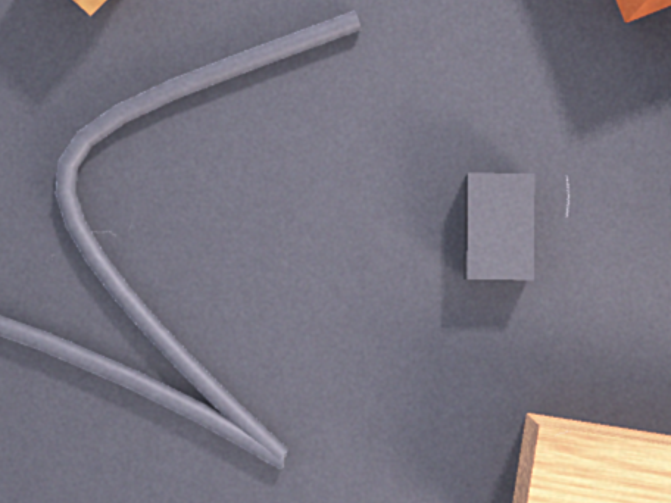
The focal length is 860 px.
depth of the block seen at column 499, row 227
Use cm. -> Roughly 25.7 cm.
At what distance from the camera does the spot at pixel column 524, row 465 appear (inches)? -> Roughly 10.1 in.
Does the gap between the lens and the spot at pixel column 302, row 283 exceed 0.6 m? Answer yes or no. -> No.
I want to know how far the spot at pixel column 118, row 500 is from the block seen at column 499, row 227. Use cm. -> Roughly 14.6 cm.
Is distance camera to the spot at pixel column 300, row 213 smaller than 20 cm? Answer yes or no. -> No.
